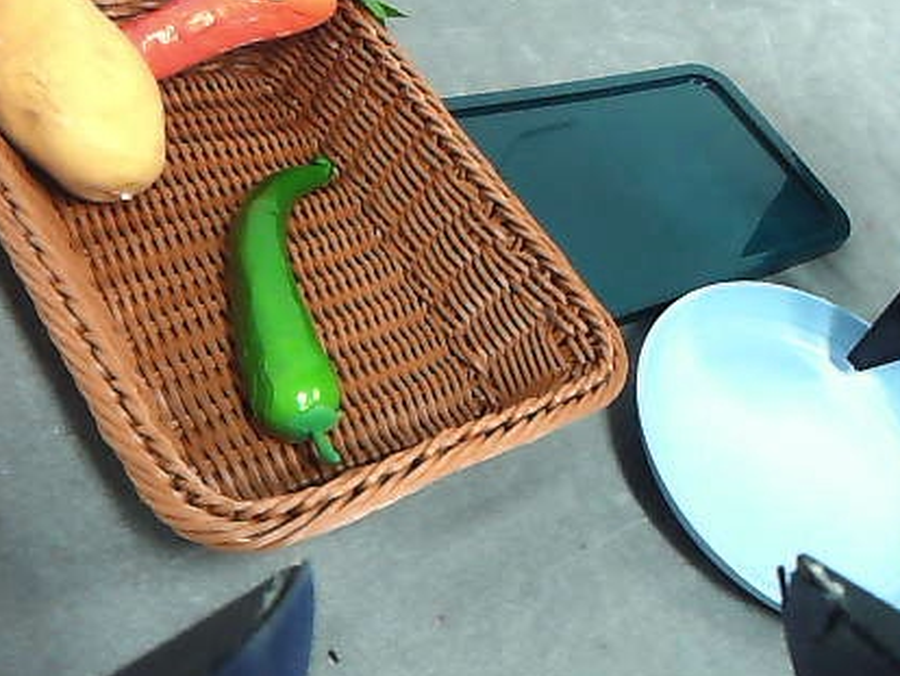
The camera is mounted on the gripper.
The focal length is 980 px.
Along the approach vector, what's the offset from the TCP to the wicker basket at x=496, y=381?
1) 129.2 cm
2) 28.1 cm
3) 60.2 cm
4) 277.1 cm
2) 28.1 cm
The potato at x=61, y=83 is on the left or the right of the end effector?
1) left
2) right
1) left
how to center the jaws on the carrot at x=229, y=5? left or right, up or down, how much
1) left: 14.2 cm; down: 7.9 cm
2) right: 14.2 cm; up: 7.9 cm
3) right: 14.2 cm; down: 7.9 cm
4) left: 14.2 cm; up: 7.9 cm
4) left: 14.2 cm; up: 7.9 cm
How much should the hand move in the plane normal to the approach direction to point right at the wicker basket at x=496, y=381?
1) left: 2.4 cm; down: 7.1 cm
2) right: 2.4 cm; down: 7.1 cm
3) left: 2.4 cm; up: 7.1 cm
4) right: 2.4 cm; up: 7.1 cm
1) left: 2.4 cm; down: 7.1 cm
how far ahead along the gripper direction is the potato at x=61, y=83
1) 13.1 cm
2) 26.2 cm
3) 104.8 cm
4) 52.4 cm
2) 26.2 cm
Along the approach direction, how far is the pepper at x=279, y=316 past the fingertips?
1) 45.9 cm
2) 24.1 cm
2) 24.1 cm
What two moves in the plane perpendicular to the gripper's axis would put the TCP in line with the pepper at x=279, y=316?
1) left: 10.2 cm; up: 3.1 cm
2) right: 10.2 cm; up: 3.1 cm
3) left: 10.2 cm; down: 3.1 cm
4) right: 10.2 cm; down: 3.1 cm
3) left: 10.2 cm; down: 3.1 cm
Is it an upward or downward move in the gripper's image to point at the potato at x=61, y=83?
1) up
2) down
1) up
